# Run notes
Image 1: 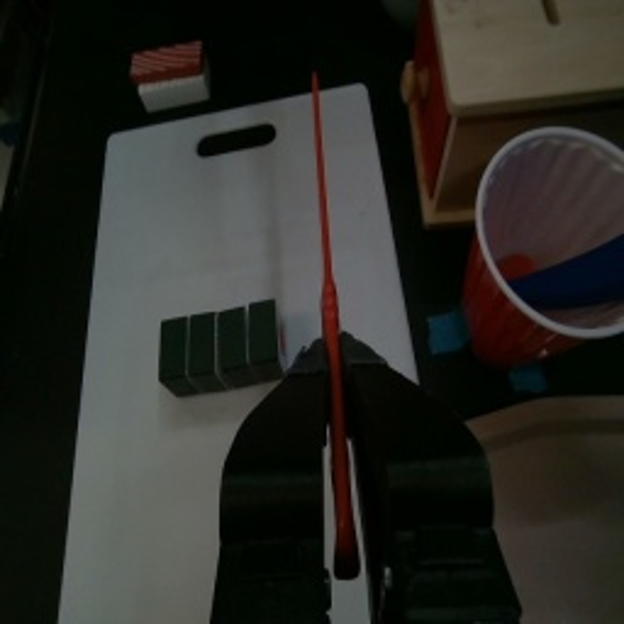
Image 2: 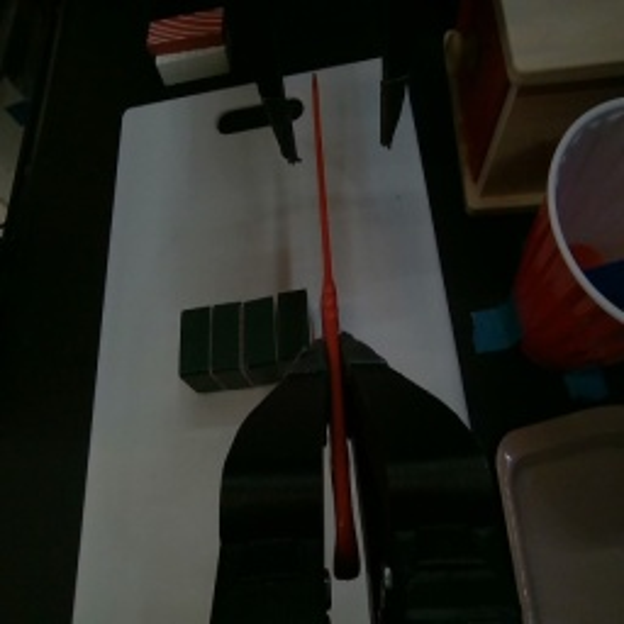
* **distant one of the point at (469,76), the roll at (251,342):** The point at (469,76)
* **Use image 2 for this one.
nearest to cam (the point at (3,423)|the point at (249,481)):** The point at (249,481)
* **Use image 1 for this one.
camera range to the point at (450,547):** 3 in
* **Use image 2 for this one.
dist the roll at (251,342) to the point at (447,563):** 7 in
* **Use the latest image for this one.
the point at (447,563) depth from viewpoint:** 3 in
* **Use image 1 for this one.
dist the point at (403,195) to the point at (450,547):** 12 in
